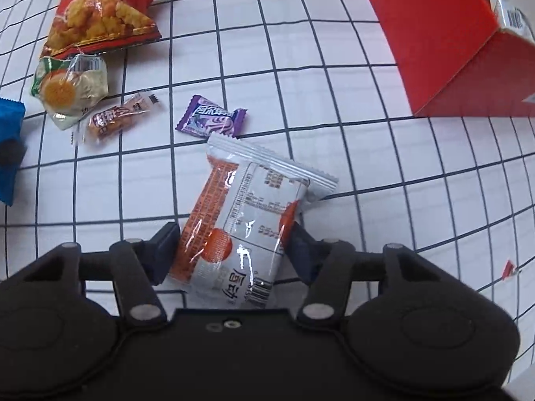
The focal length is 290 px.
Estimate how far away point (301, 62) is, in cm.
20.6
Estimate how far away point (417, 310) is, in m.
0.05
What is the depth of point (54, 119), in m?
0.20
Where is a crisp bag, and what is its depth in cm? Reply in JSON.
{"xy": [236, 231], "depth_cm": 13.1}
